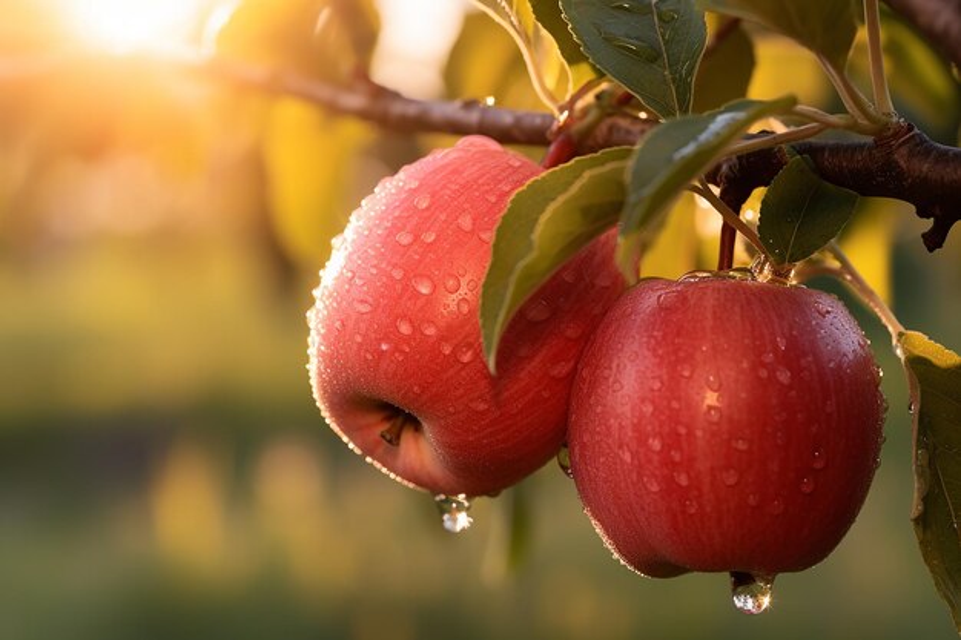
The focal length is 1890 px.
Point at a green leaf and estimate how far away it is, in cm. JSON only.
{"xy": [547, 234], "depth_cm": 35.7}
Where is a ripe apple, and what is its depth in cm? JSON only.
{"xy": [435, 330], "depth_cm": 41.5}
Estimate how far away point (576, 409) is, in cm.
42.3
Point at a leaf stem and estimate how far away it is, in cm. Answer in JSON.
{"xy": [777, 138], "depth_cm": 38.9}
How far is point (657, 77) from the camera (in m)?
0.418
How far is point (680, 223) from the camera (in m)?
0.597
